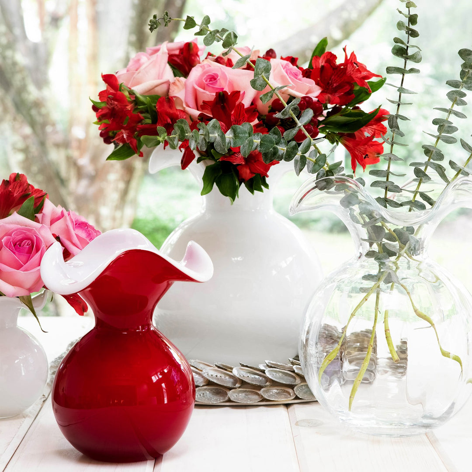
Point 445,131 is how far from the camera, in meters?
about 0.943 m
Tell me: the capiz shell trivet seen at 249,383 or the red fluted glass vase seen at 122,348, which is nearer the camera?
the red fluted glass vase
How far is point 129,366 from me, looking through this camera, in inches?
about 32.3 in
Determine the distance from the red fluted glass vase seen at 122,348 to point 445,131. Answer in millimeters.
about 390 mm
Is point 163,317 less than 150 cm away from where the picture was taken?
yes
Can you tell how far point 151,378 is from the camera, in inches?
about 32.3 in
